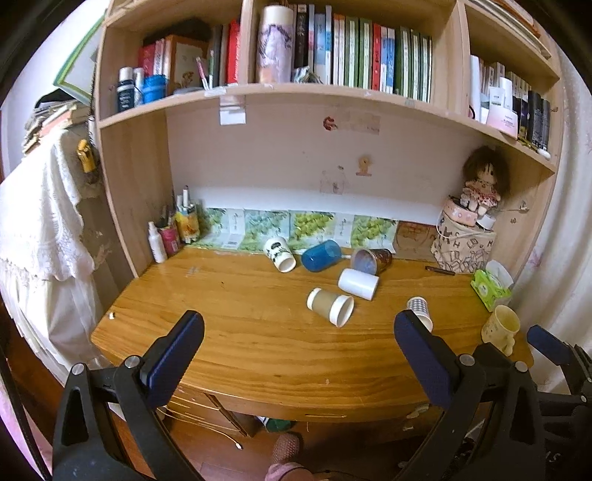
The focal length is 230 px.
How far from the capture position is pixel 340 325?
1.500 ft

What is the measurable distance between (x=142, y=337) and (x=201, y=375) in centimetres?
17.7

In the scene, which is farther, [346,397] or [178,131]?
[178,131]

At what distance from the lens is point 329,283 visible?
0.581 metres

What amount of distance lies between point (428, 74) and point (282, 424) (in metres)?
1.221

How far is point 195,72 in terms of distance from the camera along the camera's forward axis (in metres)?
0.457

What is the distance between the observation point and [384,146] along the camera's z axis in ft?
1.914

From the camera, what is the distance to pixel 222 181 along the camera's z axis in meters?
0.686

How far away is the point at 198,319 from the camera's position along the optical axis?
9.9 centimetres

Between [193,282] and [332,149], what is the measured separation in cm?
53.6

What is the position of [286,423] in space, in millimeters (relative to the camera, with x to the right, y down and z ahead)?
(-39, 708, 709)

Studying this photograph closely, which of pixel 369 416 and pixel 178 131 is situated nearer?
pixel 369 416

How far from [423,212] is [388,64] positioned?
487 mm

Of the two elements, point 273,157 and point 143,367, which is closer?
point 143,367

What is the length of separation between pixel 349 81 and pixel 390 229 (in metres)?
0.490

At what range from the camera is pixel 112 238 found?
1.571 feet

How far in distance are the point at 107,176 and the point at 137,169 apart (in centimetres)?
11.9

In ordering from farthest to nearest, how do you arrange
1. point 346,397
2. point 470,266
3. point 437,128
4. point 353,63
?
point 470,266 > point 437,128 > point 353,63 > point 346,397

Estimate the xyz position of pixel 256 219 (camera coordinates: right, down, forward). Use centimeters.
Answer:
(-13.4, -9.2, 74.7)

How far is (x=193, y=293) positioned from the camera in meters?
0.526

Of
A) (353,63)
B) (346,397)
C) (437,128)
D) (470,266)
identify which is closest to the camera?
(346,397)

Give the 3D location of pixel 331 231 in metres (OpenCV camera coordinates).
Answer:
(0.116, -0.051, 0.744)

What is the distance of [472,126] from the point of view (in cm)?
27.0
